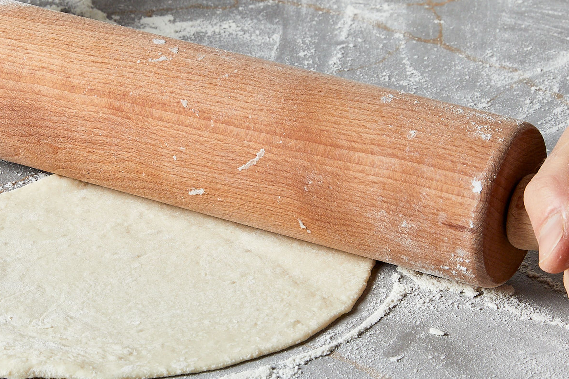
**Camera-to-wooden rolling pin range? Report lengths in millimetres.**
543 mm

